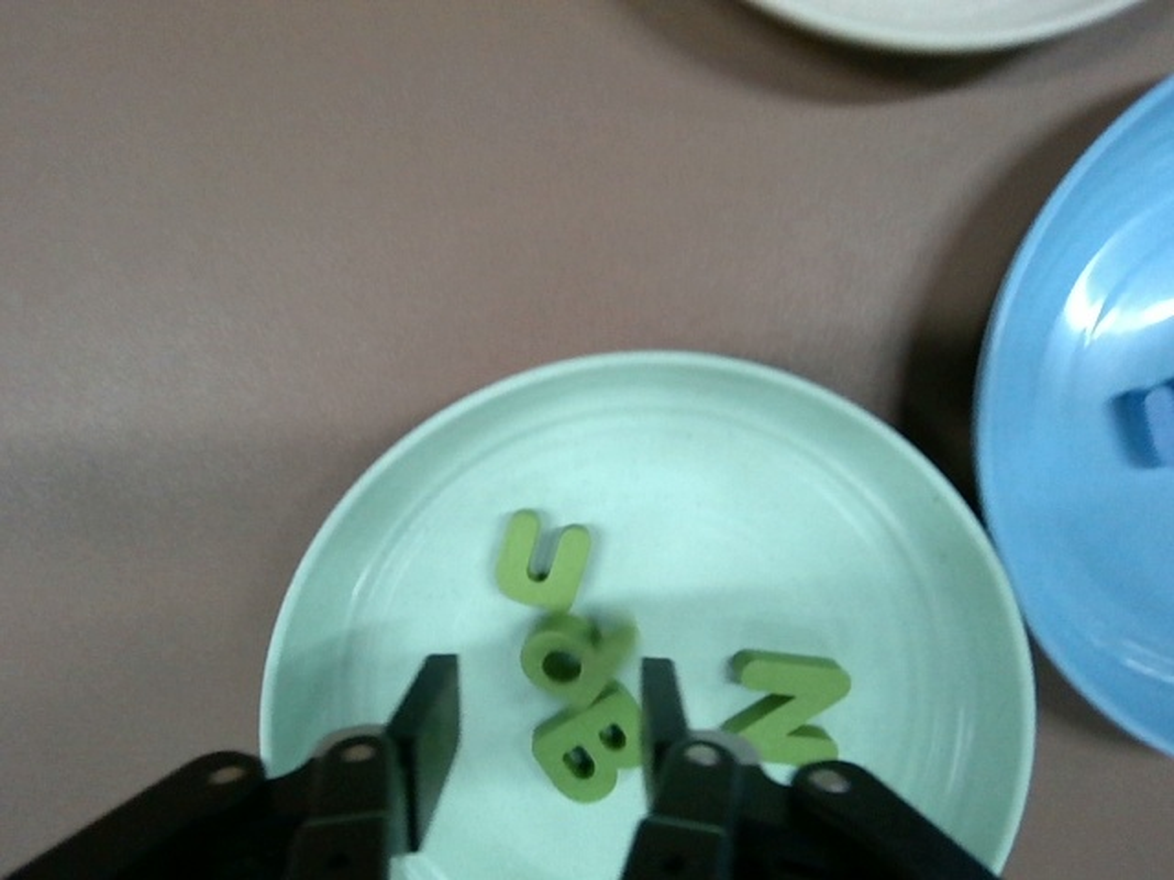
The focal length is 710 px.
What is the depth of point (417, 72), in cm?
18.6
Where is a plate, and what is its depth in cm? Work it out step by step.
Position in the image: (760, 517)
Endpoints: (278, 624), (1013, 603)
Size in pixels = sqrt((1013 - 278)**2 + (624 - 603)**2) = 735 px
True size ~ 17.7 cm
Distance from the camera = focal length * true size / size in pixels = 710 * 17.7 / 735 = 17.1 cm
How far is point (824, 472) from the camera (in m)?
0.178
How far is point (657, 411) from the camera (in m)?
0.178
